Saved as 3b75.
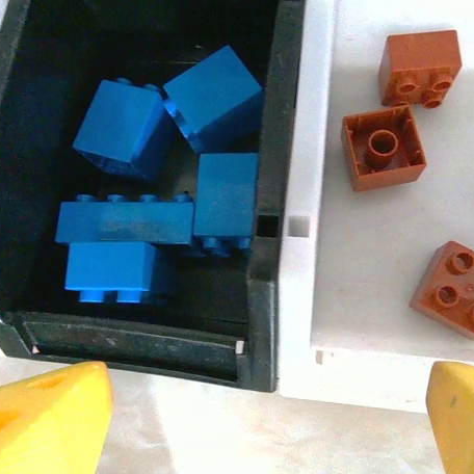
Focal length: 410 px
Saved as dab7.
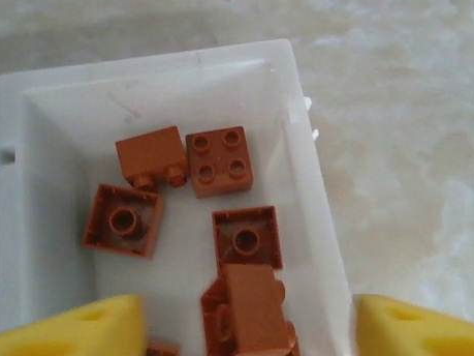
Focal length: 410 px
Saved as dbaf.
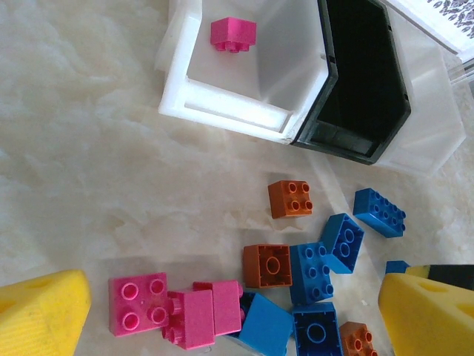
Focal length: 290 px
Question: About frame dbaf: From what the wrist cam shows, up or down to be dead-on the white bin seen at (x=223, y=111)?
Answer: up

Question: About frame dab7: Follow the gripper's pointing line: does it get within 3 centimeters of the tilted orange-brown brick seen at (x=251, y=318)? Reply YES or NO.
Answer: YES

